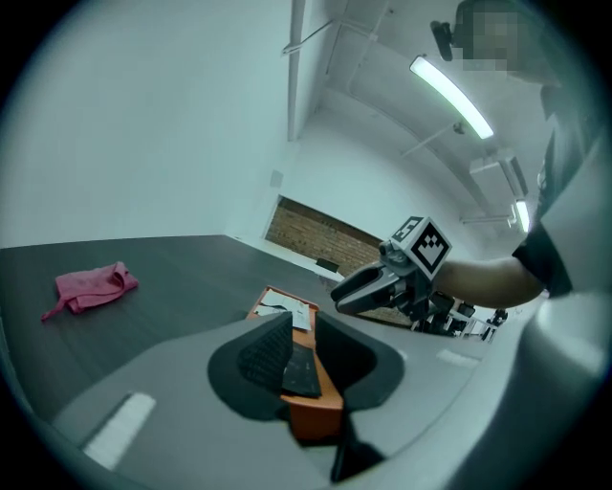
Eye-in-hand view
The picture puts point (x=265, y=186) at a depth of 1.58 m.
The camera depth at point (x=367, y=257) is 2.12 m.
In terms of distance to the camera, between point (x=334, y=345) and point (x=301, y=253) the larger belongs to point (x=301, y=253).
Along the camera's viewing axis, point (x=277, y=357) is 0.09 m out.
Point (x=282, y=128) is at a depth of 1.21 m.
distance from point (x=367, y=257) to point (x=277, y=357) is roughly 2.29 m
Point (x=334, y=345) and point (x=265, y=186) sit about 1.73 m from each other.
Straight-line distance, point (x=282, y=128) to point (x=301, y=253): 1.53 m.
